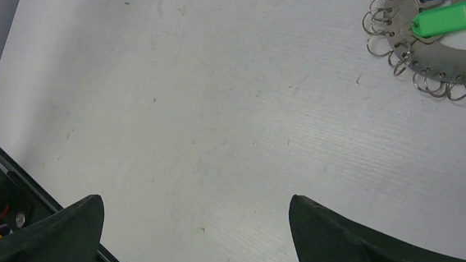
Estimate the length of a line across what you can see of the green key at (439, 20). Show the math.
Real size ≈ 2.2 cm
Edge pixels: (437, 8), (443, 33)
Size in the image = sqrt((443 - 437)^2 + (33 - 8)^2) = 26 px
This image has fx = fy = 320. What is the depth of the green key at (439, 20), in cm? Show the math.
Distance = focal length * real size / size in the image = 320 * 2.2 / 26 = 27.1 cm
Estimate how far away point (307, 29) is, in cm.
33.5
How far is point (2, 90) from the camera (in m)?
0.72
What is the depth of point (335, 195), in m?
0.30
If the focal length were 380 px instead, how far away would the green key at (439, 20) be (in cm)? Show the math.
Distance = focal length * real size / size in the image = 380 * 2.2 / 26 = 32.2 cm
